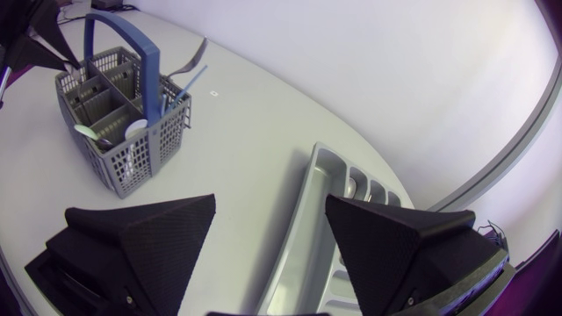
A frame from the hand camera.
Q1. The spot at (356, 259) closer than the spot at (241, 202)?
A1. yes

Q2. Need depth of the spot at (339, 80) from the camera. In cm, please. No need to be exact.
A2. 61

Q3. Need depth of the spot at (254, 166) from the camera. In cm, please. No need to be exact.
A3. 38

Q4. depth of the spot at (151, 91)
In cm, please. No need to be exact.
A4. 17

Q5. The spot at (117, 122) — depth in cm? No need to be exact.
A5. 20

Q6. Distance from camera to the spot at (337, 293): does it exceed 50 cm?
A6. no

